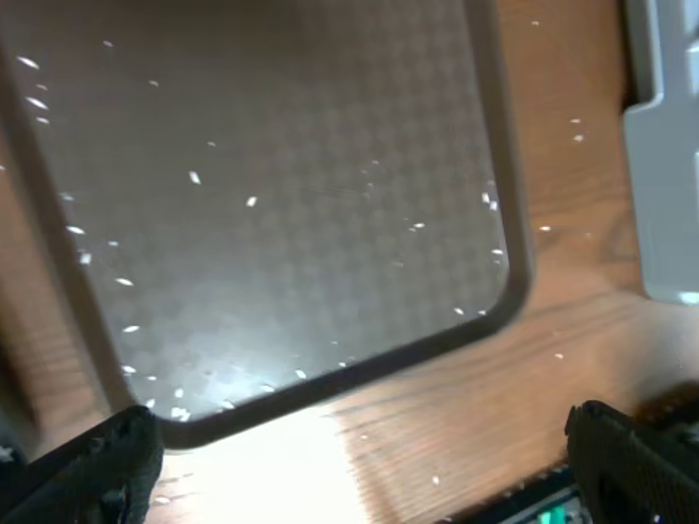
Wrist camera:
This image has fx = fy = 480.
**How far off are the gripper fingertips from the black tray seen at <261, 144>?
1. 10 cm
2. 23 cm
3. 5 cm
4. 2 cm**
2

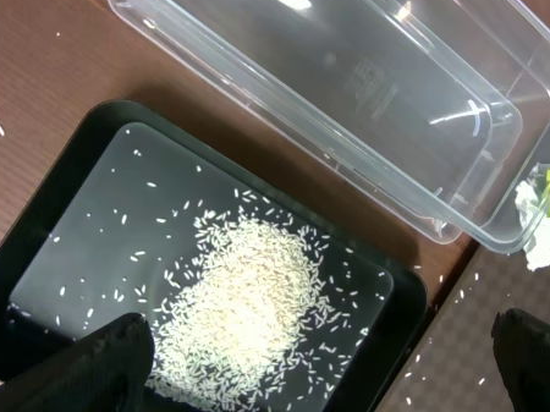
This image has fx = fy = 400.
**How far off are the gripper fingertips from the black tray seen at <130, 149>?
1. 6 cm
2. 24 cm
3. 11 cm
4. 3 cm**
2

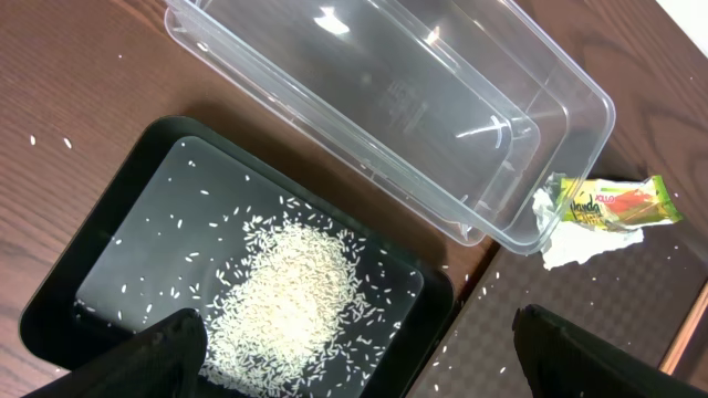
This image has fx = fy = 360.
**How far off are the gripper fingertips from the black tray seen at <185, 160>?
1. 39 cm
2. 24 cm**
2

